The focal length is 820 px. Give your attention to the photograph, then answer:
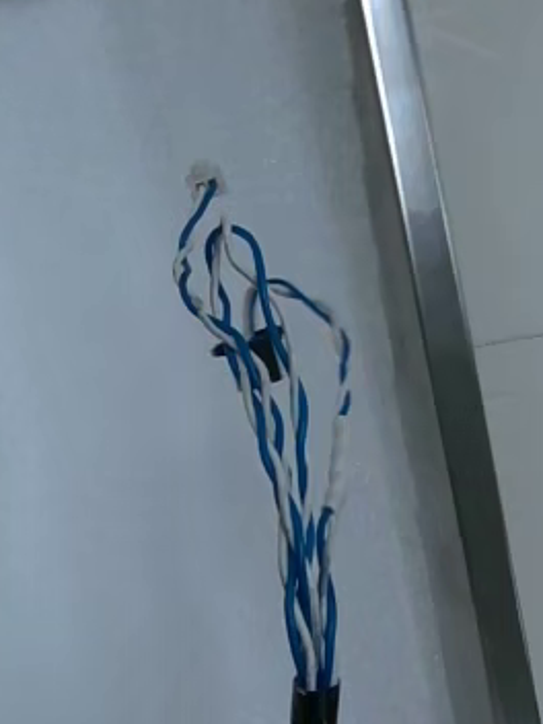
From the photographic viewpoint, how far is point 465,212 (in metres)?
0.234

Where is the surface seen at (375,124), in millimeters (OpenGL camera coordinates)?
(26, 58, -207)

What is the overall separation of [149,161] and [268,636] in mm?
131

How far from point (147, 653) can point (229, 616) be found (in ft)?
0.080

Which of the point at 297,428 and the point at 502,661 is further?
the point at 297,428

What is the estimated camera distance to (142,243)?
0.728 feet

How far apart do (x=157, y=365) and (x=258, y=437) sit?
33 millimetres

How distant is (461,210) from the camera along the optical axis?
234 mm

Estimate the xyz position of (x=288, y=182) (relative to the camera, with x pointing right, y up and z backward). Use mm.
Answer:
(5, 47, -226)

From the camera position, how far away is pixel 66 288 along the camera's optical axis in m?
0.220

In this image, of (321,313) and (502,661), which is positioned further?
(321,313)

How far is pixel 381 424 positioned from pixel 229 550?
5.4cm

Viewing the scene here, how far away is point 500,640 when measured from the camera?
0.196 meters

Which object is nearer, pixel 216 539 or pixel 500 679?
pixel 500 679

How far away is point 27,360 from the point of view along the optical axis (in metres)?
0.217

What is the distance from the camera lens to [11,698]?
0.211 meters

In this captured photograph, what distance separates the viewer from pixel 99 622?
0.702ft

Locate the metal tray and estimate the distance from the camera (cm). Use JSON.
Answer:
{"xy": [459, 490], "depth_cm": 19.8}
